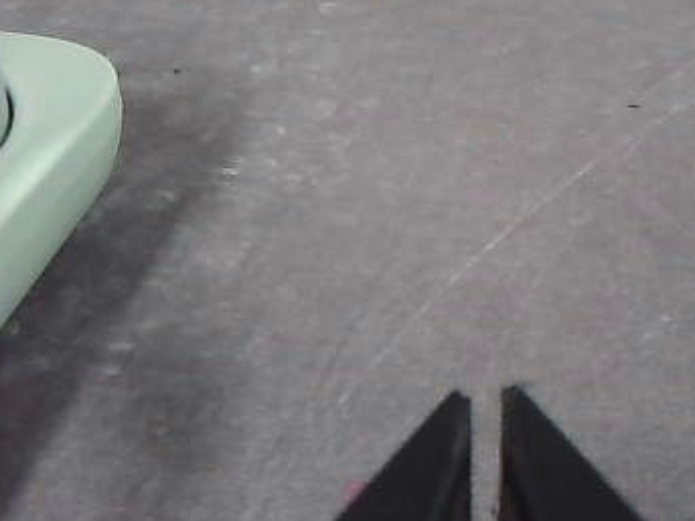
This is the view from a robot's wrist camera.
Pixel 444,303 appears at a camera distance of 321 millimeters.
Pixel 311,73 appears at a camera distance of 460 millimeters.
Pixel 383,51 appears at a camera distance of 479 millimeters.
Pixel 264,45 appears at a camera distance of 486 millimeters.
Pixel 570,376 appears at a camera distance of 291 millimeters.
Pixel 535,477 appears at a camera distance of 95 millimeters.
